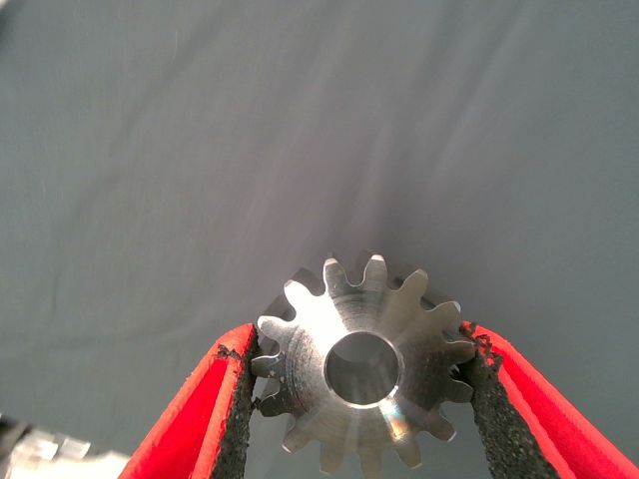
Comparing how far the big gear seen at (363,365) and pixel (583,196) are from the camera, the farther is pixel (583,196).
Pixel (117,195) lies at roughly 0.216 meters from the camera.
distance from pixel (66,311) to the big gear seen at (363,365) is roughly 0.220 meters
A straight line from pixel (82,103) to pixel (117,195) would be 0.051 meters long.
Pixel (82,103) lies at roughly 0.204 meters from the camera.
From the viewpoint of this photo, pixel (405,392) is 0.083 meters away.
